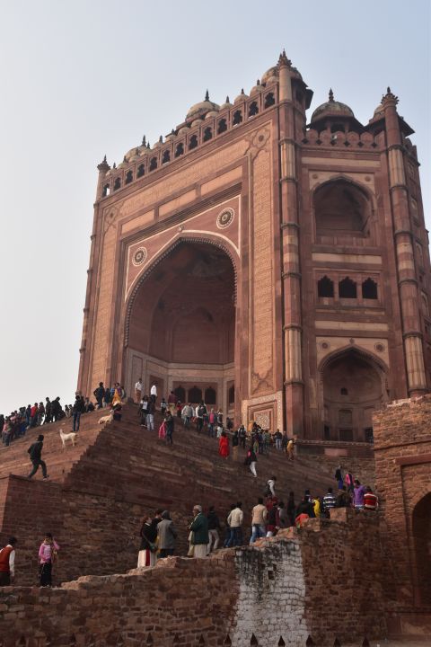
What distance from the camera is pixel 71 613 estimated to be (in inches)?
324

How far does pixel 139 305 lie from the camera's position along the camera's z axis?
35.3 meters

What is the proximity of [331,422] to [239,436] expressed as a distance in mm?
8321

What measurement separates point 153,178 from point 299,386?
16.3 meters

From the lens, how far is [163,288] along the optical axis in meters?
36.1

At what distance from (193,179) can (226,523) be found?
23.6 meters

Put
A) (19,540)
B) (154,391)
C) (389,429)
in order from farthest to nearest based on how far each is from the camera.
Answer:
1. (154,391)
2. (389,429)
3. (19,540)

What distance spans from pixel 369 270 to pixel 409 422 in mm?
15978

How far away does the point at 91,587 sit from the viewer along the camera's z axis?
28.0 feet

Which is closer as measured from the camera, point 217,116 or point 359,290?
point 359,290

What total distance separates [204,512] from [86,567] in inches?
133

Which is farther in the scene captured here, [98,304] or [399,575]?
[98,304]

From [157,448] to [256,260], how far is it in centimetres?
1561

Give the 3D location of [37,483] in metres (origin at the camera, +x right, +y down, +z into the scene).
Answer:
(-3.08, 2.77, 11.79)

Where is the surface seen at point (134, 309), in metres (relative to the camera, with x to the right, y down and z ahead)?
(-4.16, -0.71, 34.97)

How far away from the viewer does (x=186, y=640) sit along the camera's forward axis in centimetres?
947

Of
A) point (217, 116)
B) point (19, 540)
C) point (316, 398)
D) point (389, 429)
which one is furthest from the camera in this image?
point (217, 116)

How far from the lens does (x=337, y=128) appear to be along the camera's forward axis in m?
34.1

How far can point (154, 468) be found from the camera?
14.7 metres

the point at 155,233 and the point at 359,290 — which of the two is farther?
the point at 155,233

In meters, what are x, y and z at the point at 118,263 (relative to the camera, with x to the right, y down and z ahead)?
(-5.19, -3.18, 36.34)

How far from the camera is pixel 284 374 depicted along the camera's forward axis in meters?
26.9

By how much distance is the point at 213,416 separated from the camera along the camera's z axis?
74.0 feet
